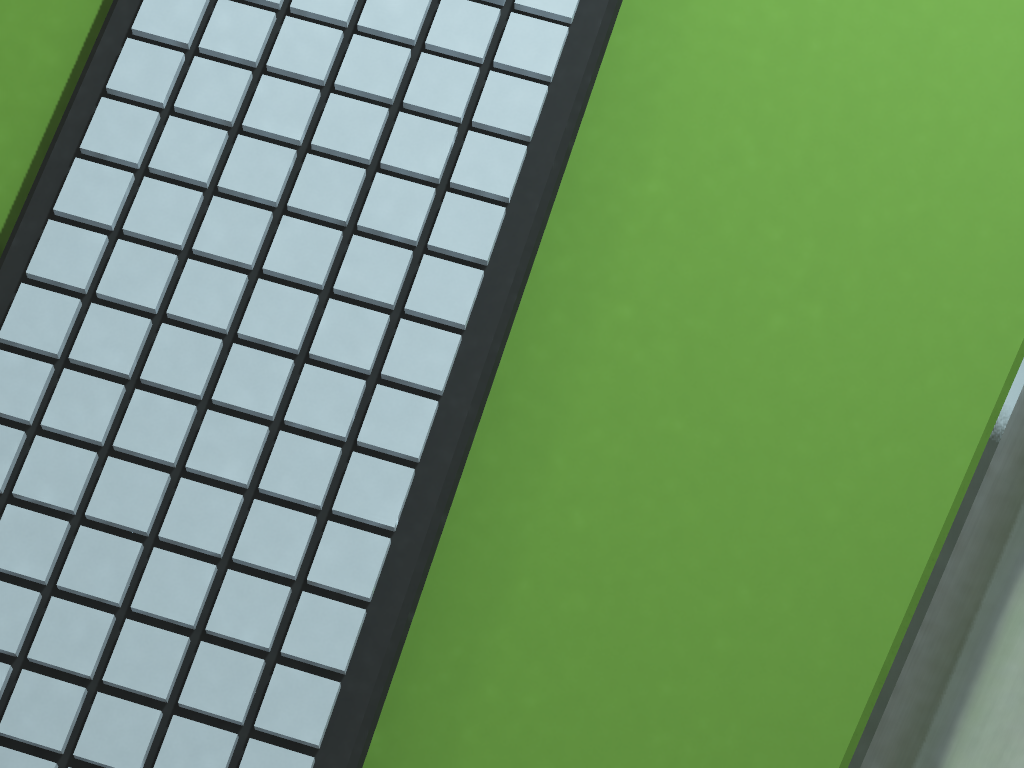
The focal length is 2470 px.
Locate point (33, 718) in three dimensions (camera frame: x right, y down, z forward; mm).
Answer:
(-112, 79, 580)

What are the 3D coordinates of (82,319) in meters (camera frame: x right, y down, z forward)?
(-0.109, -0.016, 0.626)

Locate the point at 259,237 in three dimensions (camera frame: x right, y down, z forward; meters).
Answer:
(-0.065, -0.037, 0.633)

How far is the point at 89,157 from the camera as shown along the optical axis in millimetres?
645

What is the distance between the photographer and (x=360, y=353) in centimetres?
61.9

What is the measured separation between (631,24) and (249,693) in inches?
8.60

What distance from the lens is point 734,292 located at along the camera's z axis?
0.65 m

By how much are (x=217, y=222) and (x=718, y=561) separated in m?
0.15

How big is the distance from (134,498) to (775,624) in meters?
0.16

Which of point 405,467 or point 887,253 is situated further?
point 887,253

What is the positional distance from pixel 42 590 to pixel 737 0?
0.820 feet

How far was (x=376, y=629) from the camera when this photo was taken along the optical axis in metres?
0.59

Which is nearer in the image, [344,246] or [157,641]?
[157,641]

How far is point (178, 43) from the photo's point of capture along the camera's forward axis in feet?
2.16

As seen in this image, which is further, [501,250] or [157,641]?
[501,250]

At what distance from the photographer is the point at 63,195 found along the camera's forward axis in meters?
0.64

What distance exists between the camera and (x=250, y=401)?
2.014ft

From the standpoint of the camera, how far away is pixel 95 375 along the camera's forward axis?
24.40 inches

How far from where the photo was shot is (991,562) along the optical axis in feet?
2.74

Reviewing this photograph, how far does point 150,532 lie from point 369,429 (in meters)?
0.06

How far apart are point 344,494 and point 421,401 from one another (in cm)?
3.1
